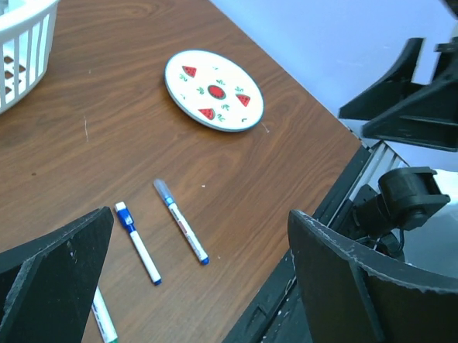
> How far in front of the tool tip does the white pen located at (x=162, y=190) sit along the gripper's axis, ignoring sideways offset?
A: 1.7 inches B: 0.9 inches C: 3.5 inches D: 7.0 inches
D: 7.0 inches
> What's the horizontal offset of the white pen located at (x=162, y=190) from the tool tip in this view?
A: 2.5 inches to the right B: 2.5 inches to the left
B: 2.5 inches to the left
